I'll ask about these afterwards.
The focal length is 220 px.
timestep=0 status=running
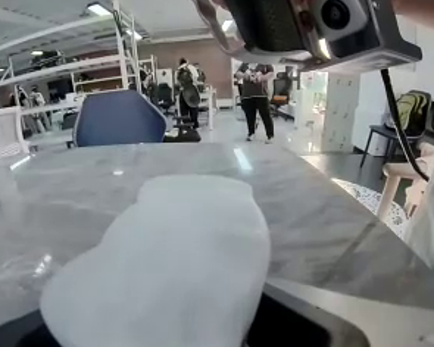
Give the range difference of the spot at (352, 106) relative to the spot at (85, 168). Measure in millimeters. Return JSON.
{"answer_mm": 2626}
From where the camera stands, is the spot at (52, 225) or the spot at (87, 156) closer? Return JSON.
{"answer": "spot at (52, 225)"}
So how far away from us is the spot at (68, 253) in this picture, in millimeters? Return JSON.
{"answer_mm": 147}
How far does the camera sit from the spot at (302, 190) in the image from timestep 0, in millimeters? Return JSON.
{"answer_mm": 258}
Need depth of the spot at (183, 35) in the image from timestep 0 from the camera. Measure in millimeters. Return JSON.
{"answer_mm": 5178}
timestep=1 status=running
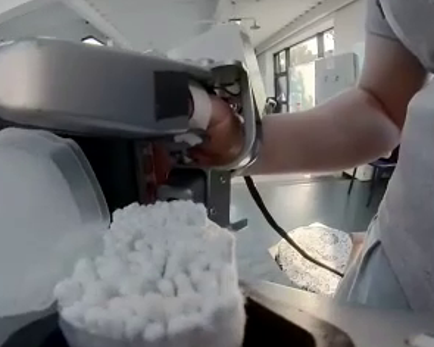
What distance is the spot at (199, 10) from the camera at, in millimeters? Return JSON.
{"answer_mm": 3309}
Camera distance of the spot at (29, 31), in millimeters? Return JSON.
{"answer_mm": 2496}
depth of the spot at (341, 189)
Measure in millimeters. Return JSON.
{"answer_mm": 2536}
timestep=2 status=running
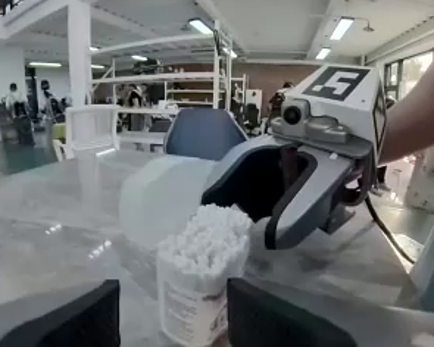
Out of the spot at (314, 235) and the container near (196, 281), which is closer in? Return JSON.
{"answer": "container near (196, 281)"}
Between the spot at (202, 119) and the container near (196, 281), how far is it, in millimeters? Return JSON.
{"answer_mm": 1104}
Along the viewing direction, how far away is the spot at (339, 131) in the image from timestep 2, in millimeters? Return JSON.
{"answer_mm": 195}
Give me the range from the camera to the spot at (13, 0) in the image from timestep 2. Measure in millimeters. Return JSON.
{"answer_mm": 2686}
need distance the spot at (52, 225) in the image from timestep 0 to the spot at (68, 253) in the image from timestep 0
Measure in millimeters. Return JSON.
{"answer_mm": 54}
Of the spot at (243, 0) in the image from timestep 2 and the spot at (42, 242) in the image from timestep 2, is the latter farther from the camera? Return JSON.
{"answer": false}
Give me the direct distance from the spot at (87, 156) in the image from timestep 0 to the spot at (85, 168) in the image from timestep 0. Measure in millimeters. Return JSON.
{"answer_mm": 63}
